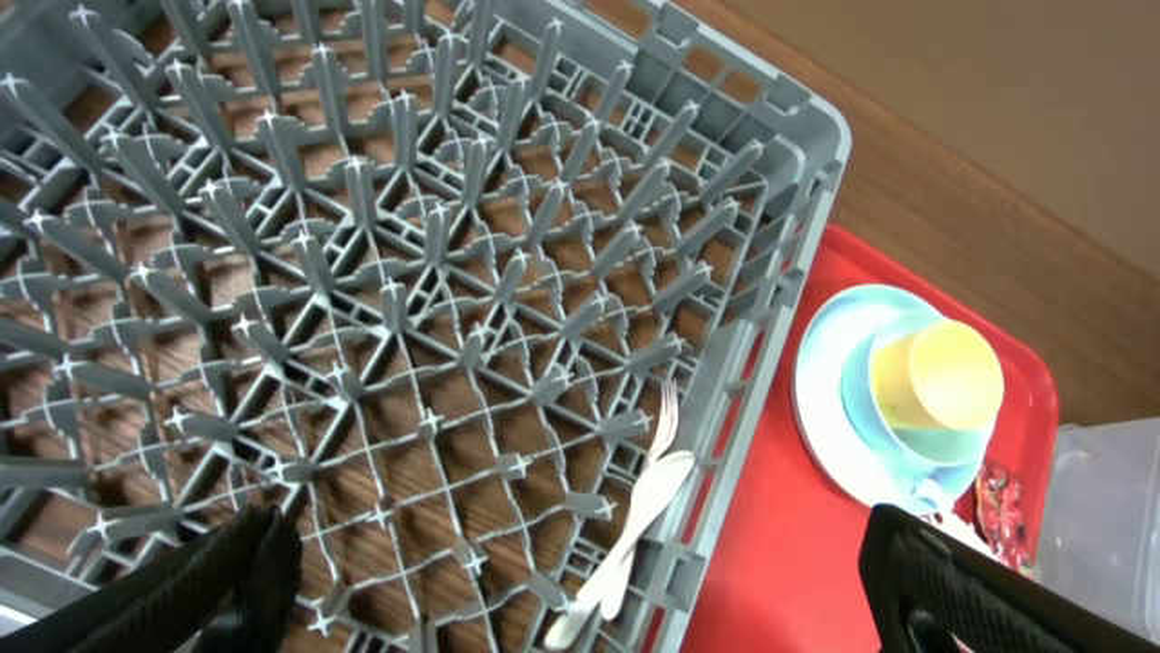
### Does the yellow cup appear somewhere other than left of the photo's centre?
yes

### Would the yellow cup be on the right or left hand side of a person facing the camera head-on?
left

